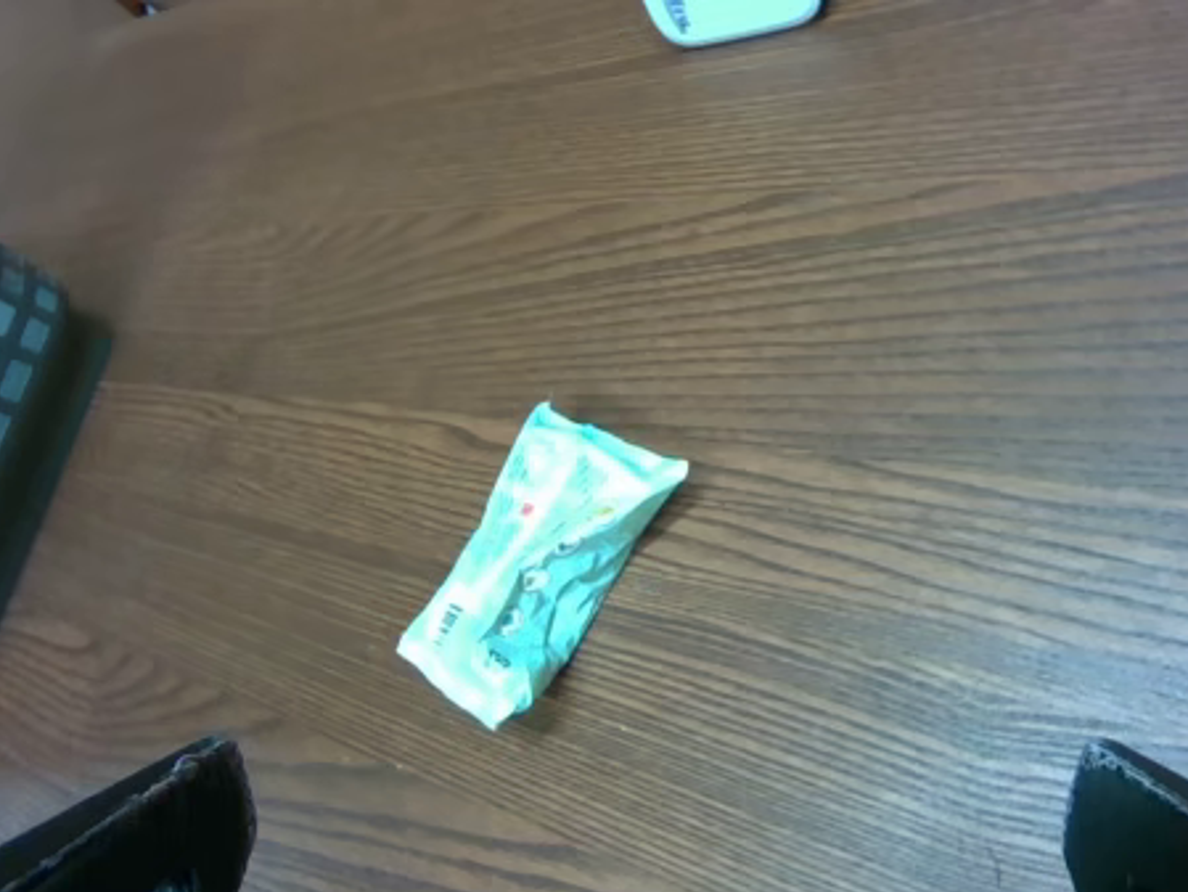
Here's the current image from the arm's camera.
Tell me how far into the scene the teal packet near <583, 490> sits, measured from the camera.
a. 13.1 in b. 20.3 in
a. 13.1 in

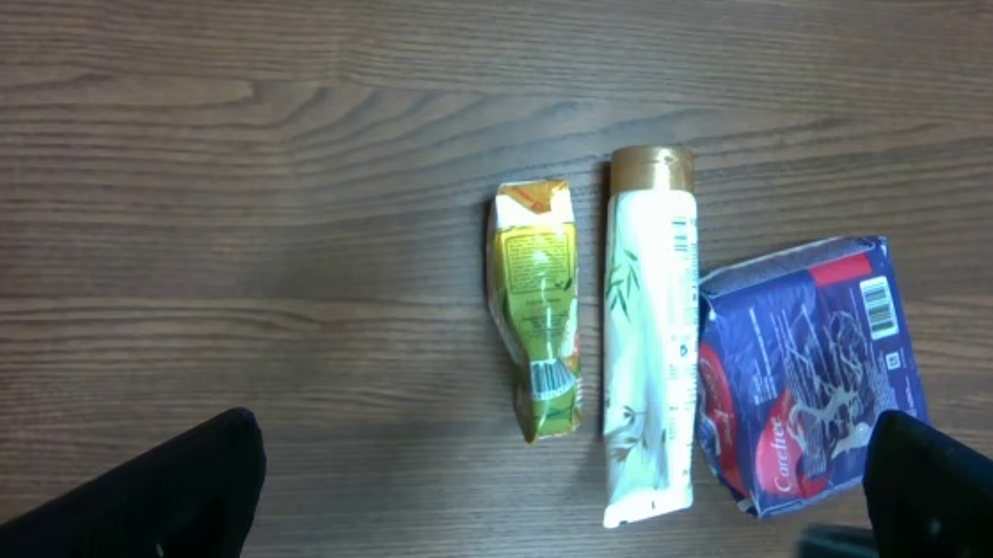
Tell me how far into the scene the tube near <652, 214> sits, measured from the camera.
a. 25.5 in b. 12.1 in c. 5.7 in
b. 12.1 in

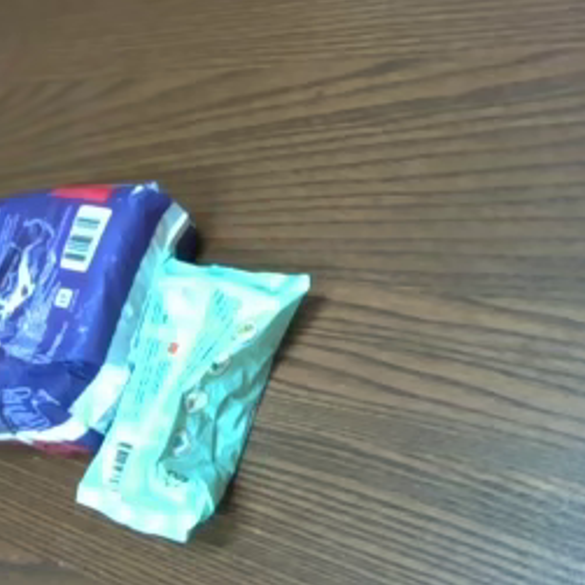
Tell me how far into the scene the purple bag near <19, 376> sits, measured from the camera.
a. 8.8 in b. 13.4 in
b. 13.4 in

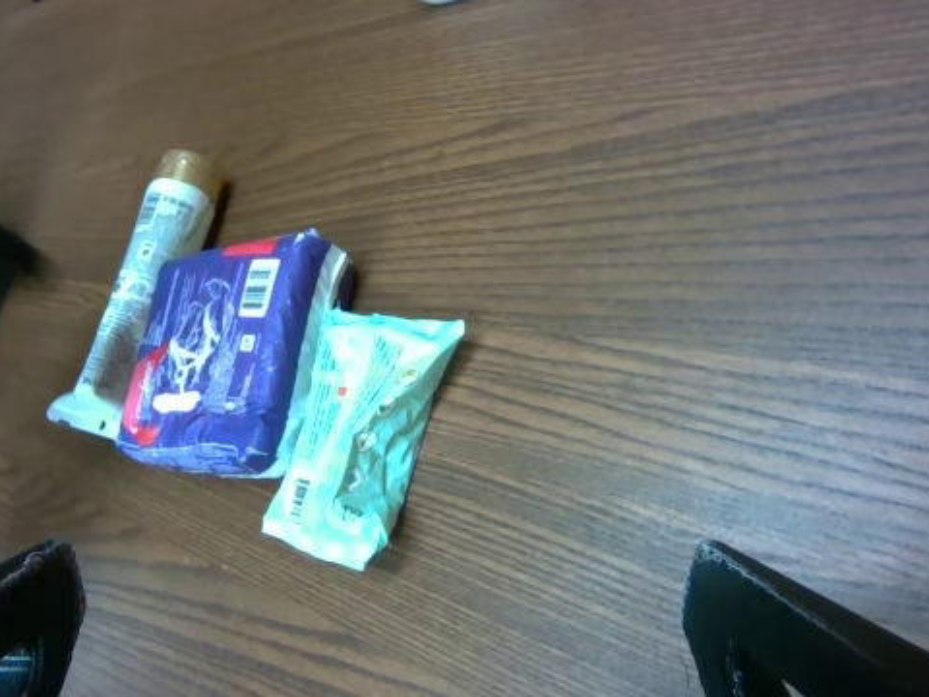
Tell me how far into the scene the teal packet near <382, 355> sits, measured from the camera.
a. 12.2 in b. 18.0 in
a. 12.2 in

